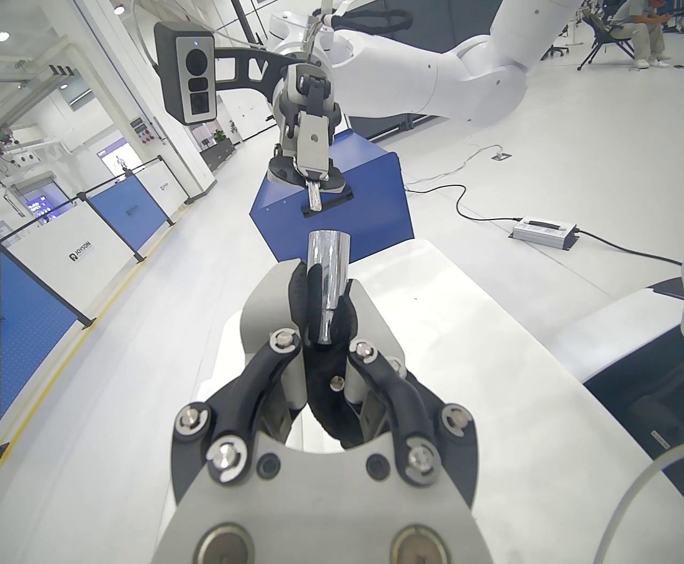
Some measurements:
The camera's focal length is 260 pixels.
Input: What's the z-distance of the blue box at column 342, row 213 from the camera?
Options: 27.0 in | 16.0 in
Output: 27.0 in
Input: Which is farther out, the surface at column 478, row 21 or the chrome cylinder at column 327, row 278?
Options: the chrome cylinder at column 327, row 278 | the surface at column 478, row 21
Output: the surface at column 478, row 21
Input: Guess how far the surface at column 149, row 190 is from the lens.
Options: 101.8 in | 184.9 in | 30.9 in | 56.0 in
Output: 184.9 in
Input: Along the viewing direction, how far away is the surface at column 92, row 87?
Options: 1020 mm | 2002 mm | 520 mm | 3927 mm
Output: 3927 mm
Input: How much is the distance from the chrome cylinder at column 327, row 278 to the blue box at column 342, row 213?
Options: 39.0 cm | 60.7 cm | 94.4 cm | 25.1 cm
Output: 60.7 cm
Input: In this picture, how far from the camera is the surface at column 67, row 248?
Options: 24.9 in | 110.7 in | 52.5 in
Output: 110.7 in
